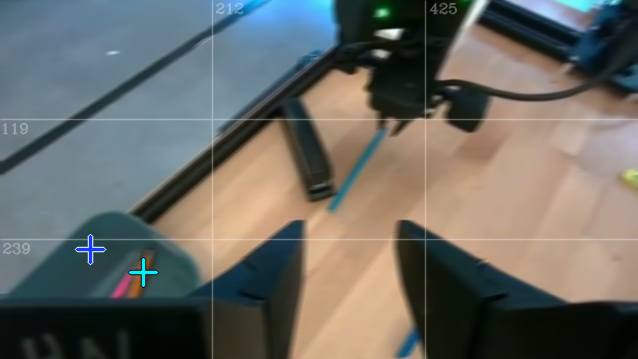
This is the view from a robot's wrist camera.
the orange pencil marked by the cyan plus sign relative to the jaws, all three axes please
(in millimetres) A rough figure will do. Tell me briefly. You'd move 214 millimeters to the left, 164 millimeters down and 209 millimeters forward.
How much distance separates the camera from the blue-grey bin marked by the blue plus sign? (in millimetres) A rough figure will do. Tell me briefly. I'd say 332 millimeters.
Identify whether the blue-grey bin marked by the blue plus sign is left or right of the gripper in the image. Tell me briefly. Confirmed: left.
